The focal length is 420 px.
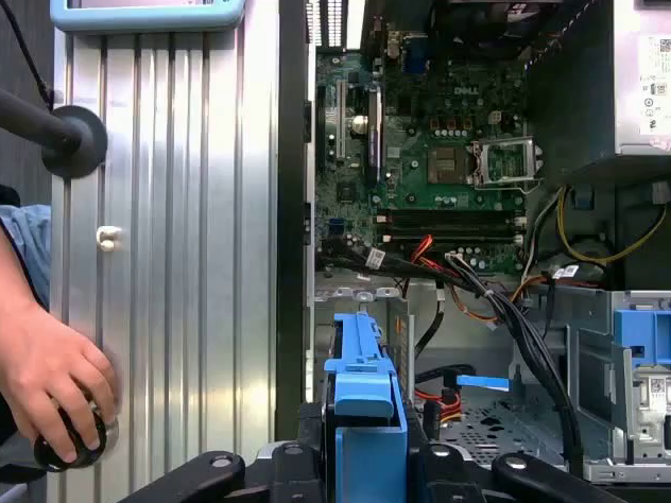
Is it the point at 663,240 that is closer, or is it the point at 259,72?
the point at 663,240

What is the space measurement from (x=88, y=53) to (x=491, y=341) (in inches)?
22.50

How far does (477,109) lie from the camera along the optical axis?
0.468 m

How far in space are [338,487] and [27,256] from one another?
72.8 centimetres

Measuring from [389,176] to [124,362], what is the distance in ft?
1.194

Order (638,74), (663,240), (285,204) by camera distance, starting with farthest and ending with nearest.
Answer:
(663,240) → (638,74) → (285,204)

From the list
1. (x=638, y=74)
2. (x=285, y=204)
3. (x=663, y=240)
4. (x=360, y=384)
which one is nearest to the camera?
(x=360, y=384)

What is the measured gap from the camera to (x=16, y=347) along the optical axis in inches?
16.71

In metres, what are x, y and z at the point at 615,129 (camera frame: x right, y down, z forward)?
(0.218, -0.095, 0.327)

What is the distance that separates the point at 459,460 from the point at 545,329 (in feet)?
1.077

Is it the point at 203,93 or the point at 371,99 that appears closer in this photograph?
the point at 371,99

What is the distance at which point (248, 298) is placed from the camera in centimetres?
47.5

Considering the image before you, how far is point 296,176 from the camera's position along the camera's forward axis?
306mm

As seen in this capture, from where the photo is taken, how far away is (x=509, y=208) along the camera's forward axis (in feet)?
1.518

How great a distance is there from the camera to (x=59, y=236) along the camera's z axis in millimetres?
479

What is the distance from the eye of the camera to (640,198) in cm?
43.5

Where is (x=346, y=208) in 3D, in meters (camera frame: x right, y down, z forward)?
(0.012, -0.047, 0.464)

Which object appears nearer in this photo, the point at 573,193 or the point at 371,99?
the point at 371,99

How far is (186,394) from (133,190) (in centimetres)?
24.1

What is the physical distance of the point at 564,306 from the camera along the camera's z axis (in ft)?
1.245

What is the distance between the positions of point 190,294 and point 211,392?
4.46 inches

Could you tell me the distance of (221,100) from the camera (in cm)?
48.4

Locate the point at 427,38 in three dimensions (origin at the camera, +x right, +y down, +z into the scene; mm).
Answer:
(92, -213, 421)
